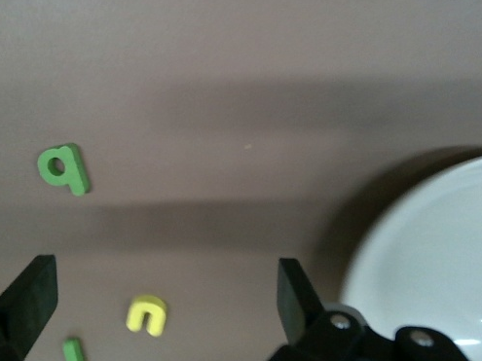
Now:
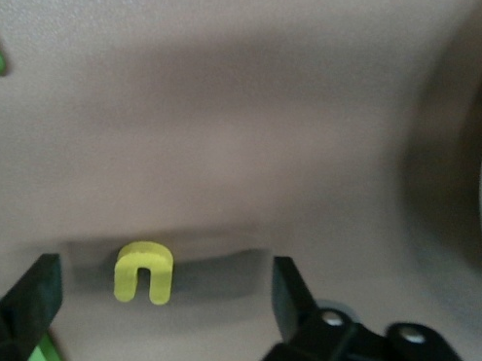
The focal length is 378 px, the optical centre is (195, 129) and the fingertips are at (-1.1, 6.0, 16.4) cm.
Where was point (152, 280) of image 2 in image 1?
[152, 320]
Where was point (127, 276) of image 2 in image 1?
[137, 316]
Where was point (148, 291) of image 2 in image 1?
[149, 327]
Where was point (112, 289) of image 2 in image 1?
[126, 321]
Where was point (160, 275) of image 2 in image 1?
[157, 318]
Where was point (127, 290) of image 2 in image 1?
[135, 324]
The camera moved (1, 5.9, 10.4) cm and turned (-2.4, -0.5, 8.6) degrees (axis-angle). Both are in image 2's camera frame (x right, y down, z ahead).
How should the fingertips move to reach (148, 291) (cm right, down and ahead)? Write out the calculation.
In image 1: (149, 327)
Lens distortion: small
Corrected for the turn = (149, 327) rotated by (2.4, 0.5, -8.6) degrees = (182, 311)
Disparity in x = 182 - 148 = 34 px
Pixels from centre = 182 - 195 = -13 px
Depth = (focal length · move right - pixels from centre · move ahead) / disparity = (378 · 1 - (-13) · 10.4) / 34 = (378 - (-135.2)) / 34 = 513.2 / 34 = 15.1 cm
Right of the camera = (x - centre x) · depth / focal length = (148 - 195) · 15.1 / 378 = -1.9 cm
Down from the camera = (y - centre y) · depth / focal length = (291 - 129) · 15.1 / 378 = 6.5 cm
Offset = (right, down, depth) - fingertips = (-1.9, 6.5, 15.1) - (-1.1, 6.0, 16.4) = (-0.8, 0.5, -1.3) cm
Would the fingertips close on that exact spot? yes
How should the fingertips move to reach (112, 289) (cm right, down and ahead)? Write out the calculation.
In image 1: (126, 321)
Lens distortion: small
Corrected for the turn = (126, 321) rotated by (2.4, 0.5, -8.6) degrees = (158, 309)
Disparity in x = 158 - 112 = 46 px
Pixels from centre = 158 - 195 = -37 px
Depth = (focal length · move right - pixels from centre · move ahead) / disparity = (378 · 1 - (-37) · 10.4) / 46 = (378 - (-384.8)) / 46 = 762.8 / 46 = 16.6 cm
Right of the camera = (x - centre x) · depth / focal length = (112 - 195) · 16.6 / 378 = -3.6 cm
Down from the camera = (y - centre y) · depth / focal length = (289 - 129) · 16.6 / 378 = 7.0 cm
Offset = (right, down, depth) - fingertips = (-3.6, 7.0, 16.6) - (-1.1, 6.0, 16.4) = (-2.5, 1.0, 0.2) cm
Would the fingertips close on that exact spot? maybe
